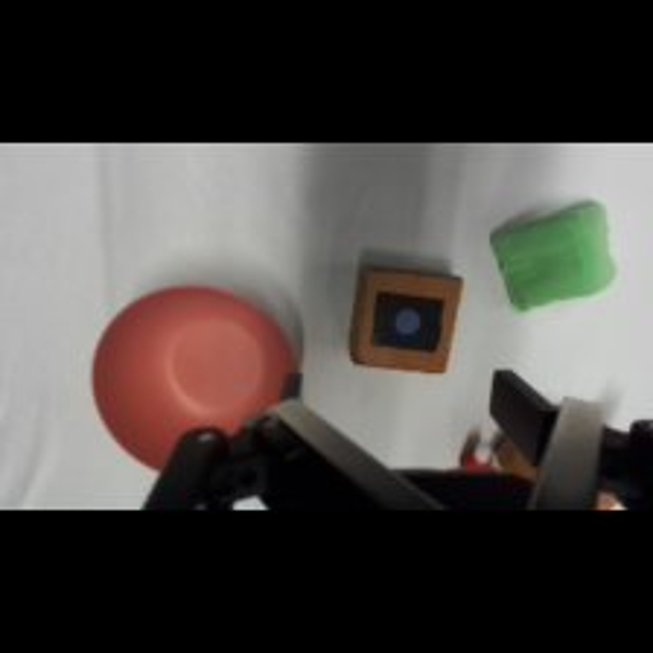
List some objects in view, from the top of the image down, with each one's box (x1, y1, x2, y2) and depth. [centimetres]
green cloth: [493, 201, 615, 312]; 29.5 cm
brown wooden block: [350, 268, 464, 373]; 31.1 cm
red bowl: [93, 289, 297, 469]; 34.9 cm

